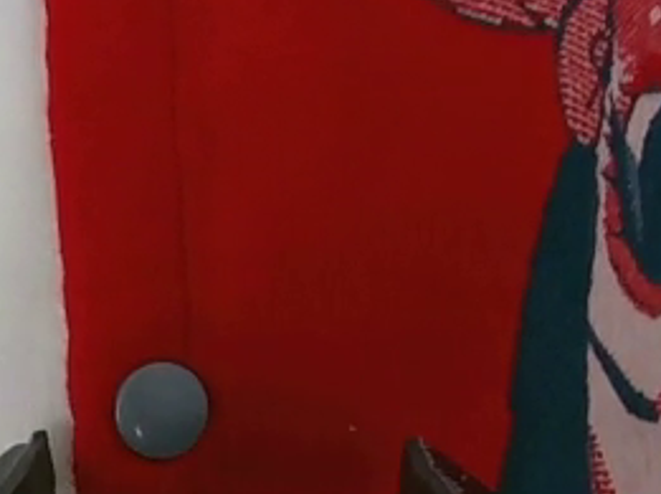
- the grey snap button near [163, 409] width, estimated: 0.015 m
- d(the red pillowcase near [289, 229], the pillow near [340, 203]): 0.010 m
